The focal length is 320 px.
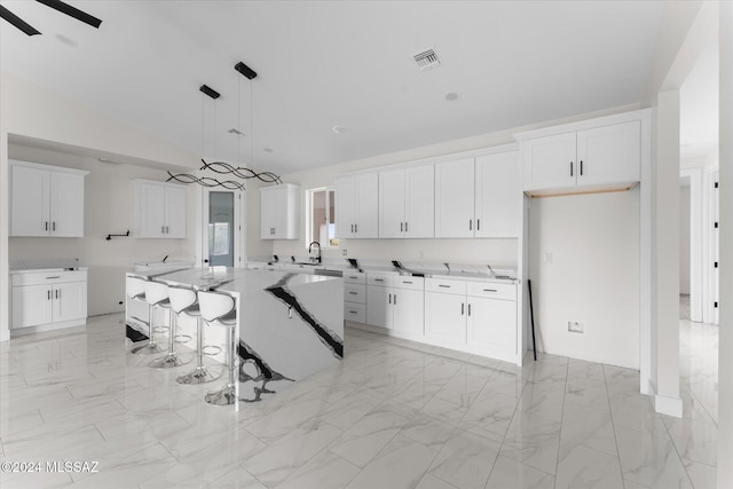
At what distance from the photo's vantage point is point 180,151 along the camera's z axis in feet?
19.4

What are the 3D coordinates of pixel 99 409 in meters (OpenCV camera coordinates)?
(-2.10, 1.29, 2.51)

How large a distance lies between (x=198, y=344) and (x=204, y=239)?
3.78 metres

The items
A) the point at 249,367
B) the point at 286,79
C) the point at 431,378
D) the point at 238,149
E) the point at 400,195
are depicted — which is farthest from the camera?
the point at 238,149

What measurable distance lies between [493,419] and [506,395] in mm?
469

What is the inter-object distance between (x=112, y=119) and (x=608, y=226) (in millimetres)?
7103

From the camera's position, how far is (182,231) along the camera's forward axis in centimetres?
629

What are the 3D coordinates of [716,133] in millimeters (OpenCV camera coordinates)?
(4704, -1494, 4305)

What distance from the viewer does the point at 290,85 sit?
12.6 feet

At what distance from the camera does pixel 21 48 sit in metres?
3.78

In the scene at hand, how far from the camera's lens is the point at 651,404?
8.56 ft

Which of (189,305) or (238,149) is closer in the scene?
(189,305)

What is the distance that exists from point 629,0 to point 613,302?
2757mm

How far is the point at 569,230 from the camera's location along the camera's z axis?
3.68m

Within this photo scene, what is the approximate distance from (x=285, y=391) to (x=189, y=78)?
12.7ft

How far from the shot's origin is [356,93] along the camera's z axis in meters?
3.79

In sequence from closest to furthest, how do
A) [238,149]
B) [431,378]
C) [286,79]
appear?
[431,378]
[286,79]
[238,149]

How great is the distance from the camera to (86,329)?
4.77 meters

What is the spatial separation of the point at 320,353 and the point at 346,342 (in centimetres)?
93

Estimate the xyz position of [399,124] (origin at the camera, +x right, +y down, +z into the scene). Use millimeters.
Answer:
(436, -1607, 4277)

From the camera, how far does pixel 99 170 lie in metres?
5.54

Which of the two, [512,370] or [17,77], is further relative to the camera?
[17,77]
